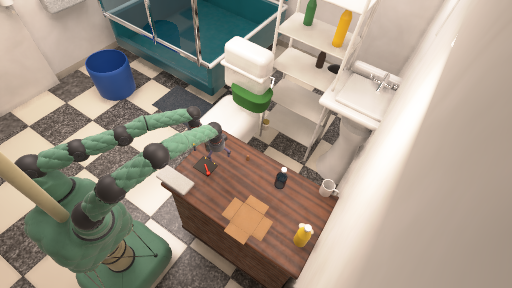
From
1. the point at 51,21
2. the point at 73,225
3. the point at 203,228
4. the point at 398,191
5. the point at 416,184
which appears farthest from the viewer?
the point at 51,21

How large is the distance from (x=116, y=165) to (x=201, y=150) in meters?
1.173

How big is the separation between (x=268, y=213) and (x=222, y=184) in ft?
1.055

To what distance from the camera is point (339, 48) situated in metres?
1.843

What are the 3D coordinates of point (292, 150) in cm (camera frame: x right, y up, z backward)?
(36.4, -6.5, -279.2)

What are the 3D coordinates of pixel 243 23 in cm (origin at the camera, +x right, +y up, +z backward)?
(-16.6, 159.6, -370.6)

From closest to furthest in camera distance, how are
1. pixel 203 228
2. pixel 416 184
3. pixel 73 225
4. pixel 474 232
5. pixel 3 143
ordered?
pixel 474 232 < pixel 416 184 < pixel 73 225 < pixel 203 228 < pixel 3 143

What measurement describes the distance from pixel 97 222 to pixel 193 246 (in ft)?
3.966

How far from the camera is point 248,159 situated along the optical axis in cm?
177.2

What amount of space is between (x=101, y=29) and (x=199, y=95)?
1396 millimetres

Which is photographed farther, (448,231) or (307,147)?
(307,147)

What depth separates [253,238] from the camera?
1492 millimetres

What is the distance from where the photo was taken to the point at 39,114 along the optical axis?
2.795 metres

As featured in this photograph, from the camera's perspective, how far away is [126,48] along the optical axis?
3201 millimetres

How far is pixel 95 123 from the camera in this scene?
2.787m

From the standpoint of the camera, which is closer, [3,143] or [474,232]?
[474,232]

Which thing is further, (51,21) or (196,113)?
(51,21)

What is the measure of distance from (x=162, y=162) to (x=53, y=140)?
2.239 metres

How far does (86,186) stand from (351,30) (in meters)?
3.026

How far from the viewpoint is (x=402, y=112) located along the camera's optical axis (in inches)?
41.66

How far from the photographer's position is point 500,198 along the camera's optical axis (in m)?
0.219

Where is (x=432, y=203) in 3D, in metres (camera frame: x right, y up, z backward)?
(0.213, -0.072, -0.337)

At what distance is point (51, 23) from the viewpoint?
9.058 ft
